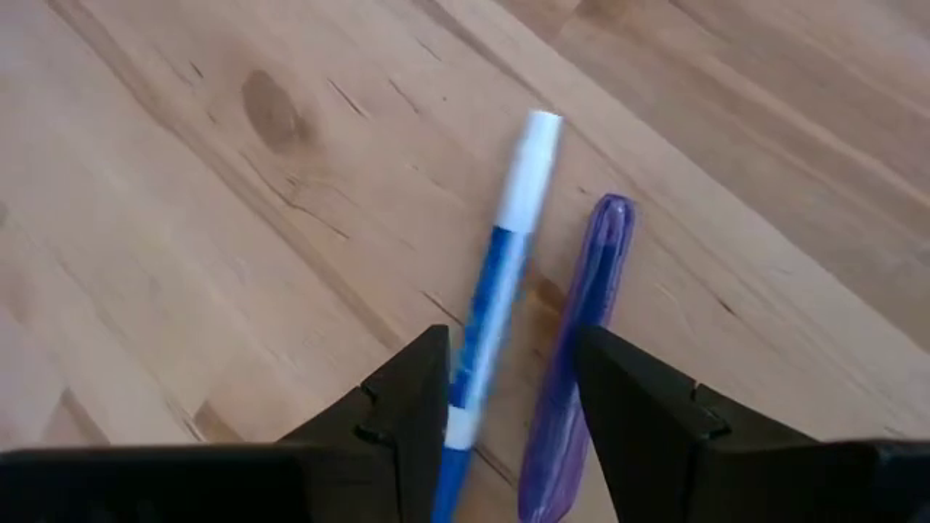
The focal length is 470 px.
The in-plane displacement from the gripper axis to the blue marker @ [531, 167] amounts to 0.3 cm right and 3.6 cm up.
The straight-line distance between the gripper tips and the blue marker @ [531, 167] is 4.3 cm.
